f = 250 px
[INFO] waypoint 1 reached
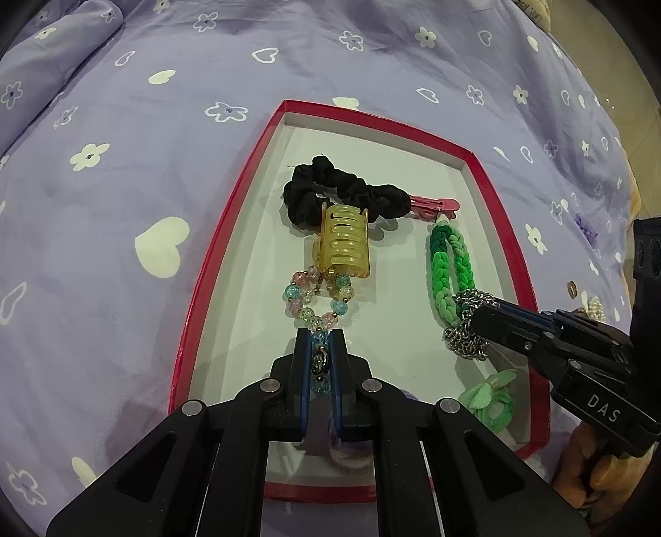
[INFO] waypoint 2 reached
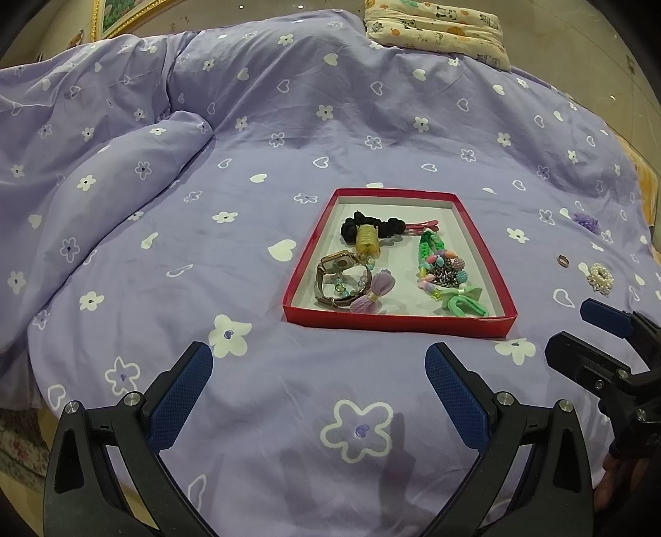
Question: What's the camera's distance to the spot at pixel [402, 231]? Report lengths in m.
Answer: 0.325

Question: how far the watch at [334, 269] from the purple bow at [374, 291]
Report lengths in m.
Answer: 0.072

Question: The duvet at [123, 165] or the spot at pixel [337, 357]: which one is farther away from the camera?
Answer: duvet at [123, 165]

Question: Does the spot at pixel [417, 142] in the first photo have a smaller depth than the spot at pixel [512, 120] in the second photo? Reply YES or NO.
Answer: YES.

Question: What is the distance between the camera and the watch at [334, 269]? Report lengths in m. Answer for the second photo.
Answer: 0.276

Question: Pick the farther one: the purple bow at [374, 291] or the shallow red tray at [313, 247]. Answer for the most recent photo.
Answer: shallow red tray

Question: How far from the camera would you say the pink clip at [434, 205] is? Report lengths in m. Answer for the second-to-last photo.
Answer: 0.183

